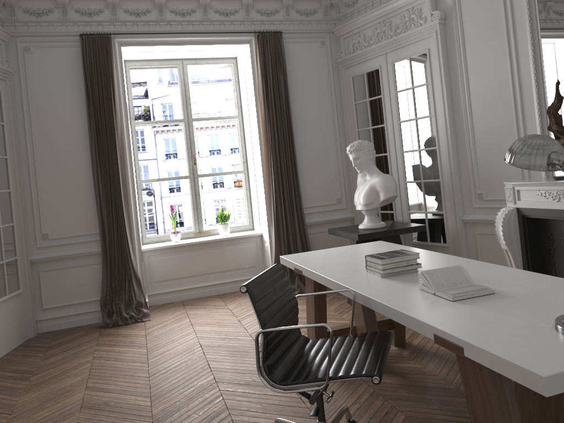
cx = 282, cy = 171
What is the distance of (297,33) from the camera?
19.9 feet

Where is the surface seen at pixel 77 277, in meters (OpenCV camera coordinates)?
(-2.20, 1.13, 5.24)

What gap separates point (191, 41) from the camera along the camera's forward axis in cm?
568

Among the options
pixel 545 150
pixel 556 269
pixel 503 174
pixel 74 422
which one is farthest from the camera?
pixel 503 174

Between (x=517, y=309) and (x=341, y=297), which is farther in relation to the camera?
(x=341, y=297)

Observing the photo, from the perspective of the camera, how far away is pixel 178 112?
30.0 ft

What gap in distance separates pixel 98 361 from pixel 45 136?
2.48 metres

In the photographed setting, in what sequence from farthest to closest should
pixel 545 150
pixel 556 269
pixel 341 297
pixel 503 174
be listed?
pixel 341 297, pixel 503 174, pixel 556 269, pixel 545 150

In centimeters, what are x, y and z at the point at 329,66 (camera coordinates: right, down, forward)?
(60, -134, 619)

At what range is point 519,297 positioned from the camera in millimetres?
2125

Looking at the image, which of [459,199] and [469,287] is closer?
[469,287]

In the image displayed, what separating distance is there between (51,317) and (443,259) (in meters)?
4.12

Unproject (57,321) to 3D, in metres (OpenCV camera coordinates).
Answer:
(-2.37, 1.58, 5.15)

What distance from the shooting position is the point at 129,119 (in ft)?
20.0

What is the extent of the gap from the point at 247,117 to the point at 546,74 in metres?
3.52

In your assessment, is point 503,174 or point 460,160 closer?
point 503,174

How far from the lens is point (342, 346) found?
2354 mm

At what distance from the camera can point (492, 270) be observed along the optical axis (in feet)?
8.75

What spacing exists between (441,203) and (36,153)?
14.0ft

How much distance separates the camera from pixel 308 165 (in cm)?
606

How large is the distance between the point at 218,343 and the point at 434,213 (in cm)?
253

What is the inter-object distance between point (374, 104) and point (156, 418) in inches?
158

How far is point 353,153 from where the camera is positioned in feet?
16.3
